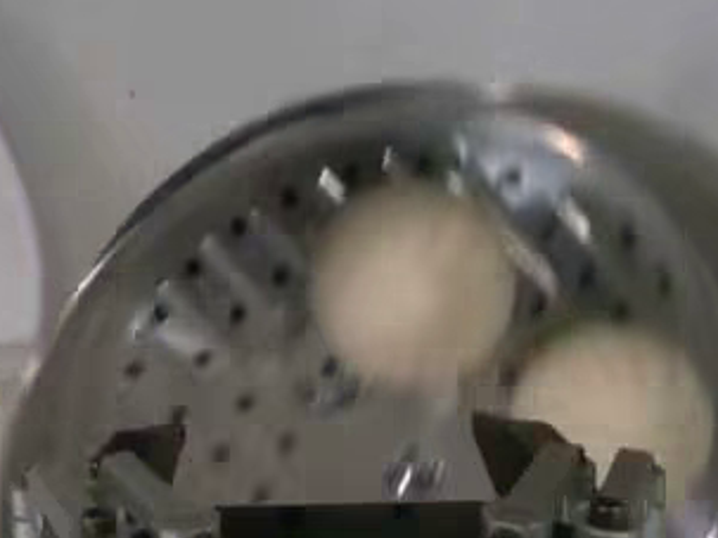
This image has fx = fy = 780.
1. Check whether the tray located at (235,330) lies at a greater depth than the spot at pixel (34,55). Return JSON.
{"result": false}
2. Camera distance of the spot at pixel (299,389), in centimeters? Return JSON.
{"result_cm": 31.1}
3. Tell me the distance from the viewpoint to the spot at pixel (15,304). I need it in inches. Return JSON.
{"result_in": 16.4}
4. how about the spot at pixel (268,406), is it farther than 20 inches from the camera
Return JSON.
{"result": false}
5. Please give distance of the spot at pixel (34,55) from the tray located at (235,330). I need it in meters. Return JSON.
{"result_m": 0.214}
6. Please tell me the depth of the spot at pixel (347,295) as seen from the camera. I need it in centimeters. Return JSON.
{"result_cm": 26.8}
